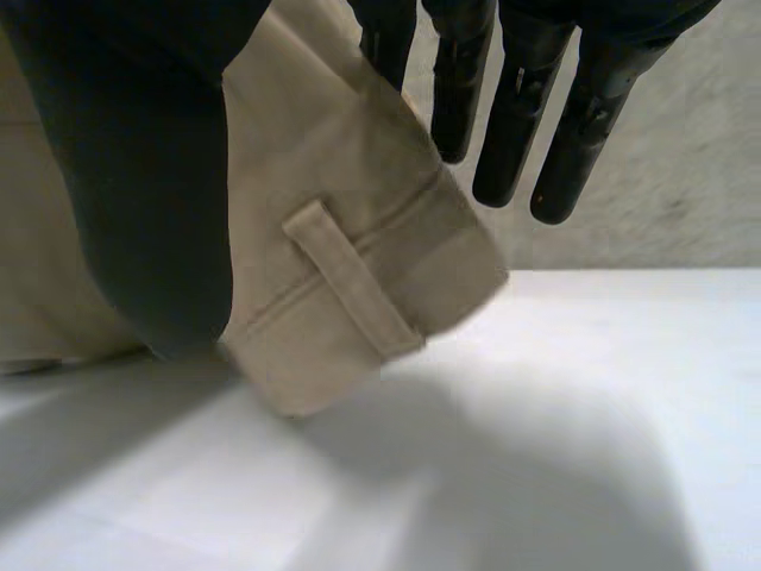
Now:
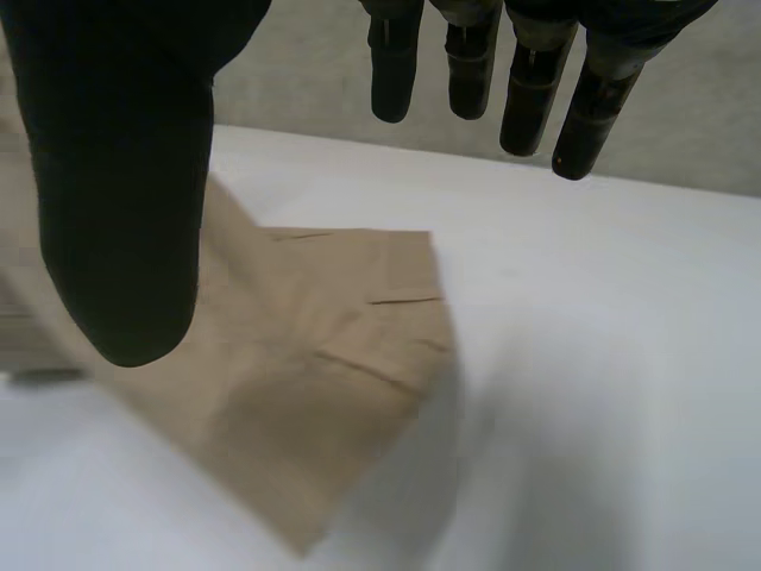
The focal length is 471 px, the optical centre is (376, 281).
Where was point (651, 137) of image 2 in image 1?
[740, 216]
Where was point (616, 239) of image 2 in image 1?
out of view
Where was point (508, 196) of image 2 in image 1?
[609, 297]
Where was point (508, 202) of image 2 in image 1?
[619, 301]
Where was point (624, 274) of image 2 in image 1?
out of view
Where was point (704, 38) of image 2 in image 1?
out of view
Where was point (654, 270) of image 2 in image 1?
out of view
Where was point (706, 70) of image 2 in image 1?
out of view
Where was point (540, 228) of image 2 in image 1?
[704, 320]
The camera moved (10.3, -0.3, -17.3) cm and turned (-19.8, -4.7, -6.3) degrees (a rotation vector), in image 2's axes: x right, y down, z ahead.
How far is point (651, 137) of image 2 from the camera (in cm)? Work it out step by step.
Same point in image 1: (740, 216)
Lens distortion: small
With the camera's turn undone = (740, 216) rotated by (19.8, 4.7, 6.3) degrees = (866, 75)
Shift in x = 866 - 651 = 215 px
Pixels from centre = 866 - 376 = 490 px
Depth = (focal length * move right - pixels from centre * move ahead) / shift = (471 * 10.3 - 490 * (-17.3)) / 215 = (4851.3 - (-8477)) / 215 = 13328.3 / 215 = 62.0 cm
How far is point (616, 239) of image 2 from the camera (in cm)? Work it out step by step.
Same point in image 1: out of view, so can't triangulate
Depth ≈ 47.4 cm
